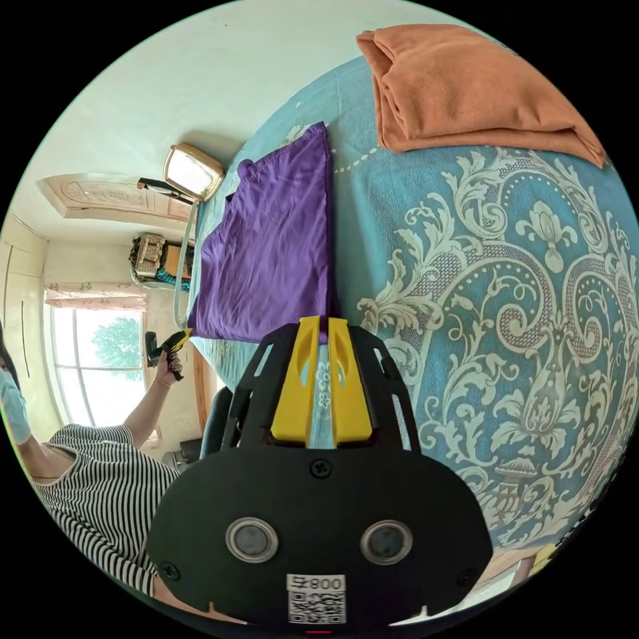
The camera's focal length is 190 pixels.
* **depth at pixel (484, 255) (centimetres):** 12.1
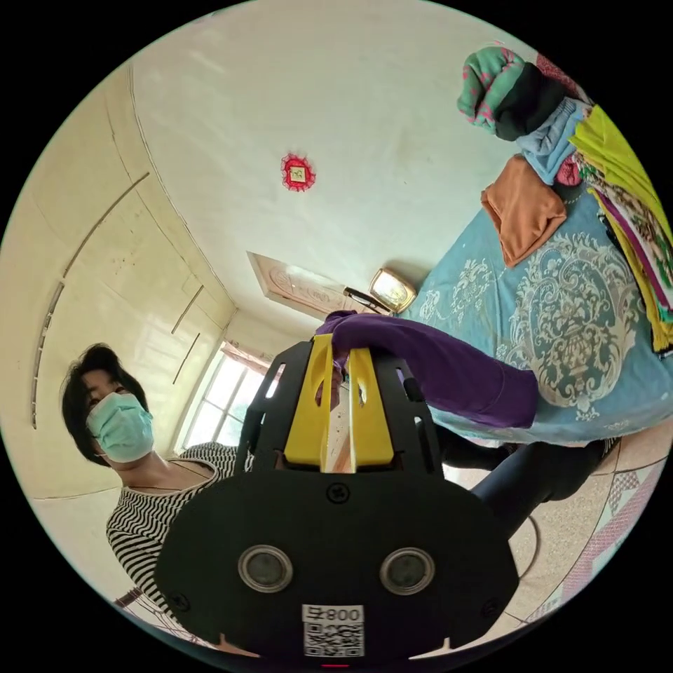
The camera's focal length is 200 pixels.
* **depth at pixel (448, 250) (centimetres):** 116.9
